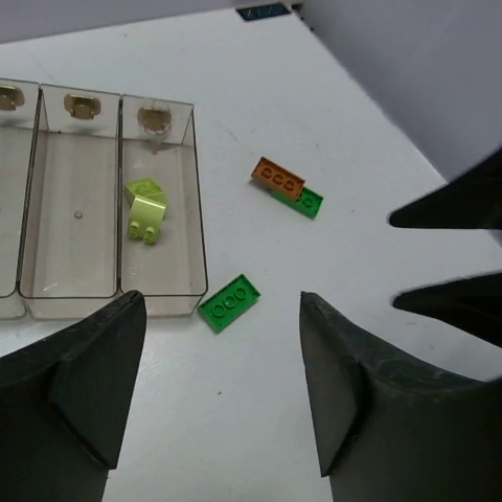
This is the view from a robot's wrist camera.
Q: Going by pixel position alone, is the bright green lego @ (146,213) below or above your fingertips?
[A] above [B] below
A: A
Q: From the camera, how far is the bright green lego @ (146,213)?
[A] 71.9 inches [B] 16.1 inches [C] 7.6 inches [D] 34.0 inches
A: B
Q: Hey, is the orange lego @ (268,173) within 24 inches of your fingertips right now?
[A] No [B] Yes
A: B
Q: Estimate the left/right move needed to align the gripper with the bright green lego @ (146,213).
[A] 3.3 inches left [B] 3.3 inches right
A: A
